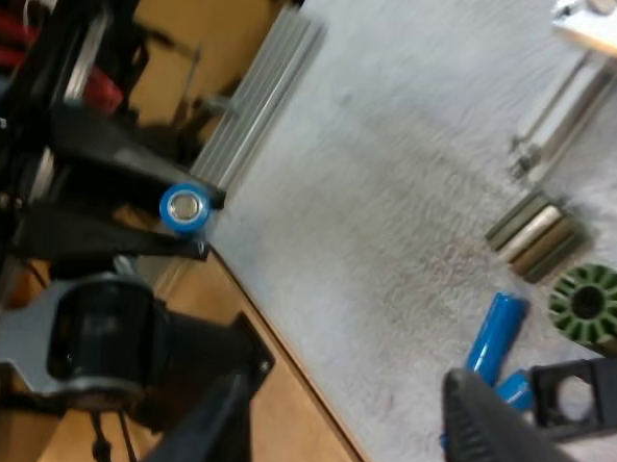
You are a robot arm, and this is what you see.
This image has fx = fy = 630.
Less than 9.6 inches from the camera: is that where the spot at (x=514, y=369) is?
A) No B) Yes

A

which of the spot at (x=94, y=140) and the spot at (x=385, y=45) does the camera see from farther away
A) the spot at (x=94, y=140) B) the spot at (x=385, y=45)

B

Judge whether the spot at (x=529, y=157) lies more than 7 inches away from the camera.
A) Yes B) No

A

What is the distance between the camera and the spot at (x=596, y=430)?
A) 1.4 inches B) 5.9 inches C) 2.9 inches D) 12.0 inches

D

From the camera, how far is the spot at (x=85, y=221)?
A) 10.1 inches B) 14.5 inches

A

Tell me how far it is between the spot at (x=596, y=430) and the spot at (x=85, y=221).
A) 10.0 inches B) 5.4 inches

A

